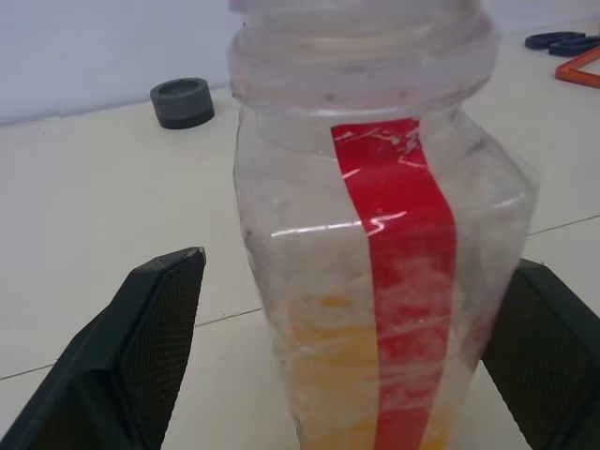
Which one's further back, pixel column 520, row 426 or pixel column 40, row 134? Given pixel column 520, row 426 and pixel column 40, row 134, the farther one from the lens is pixel column 40, row 134.
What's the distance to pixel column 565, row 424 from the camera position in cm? The image puts pixel column 565, row 424 at a depth of 6.3 centimeters.
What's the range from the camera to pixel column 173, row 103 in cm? Pixel column 173, row 103 sits 40.0 centimeters from the camera.
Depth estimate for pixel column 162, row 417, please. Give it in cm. In camera coordinates, pixel column 162, row 417 has a depth of 7.0 centimeters.
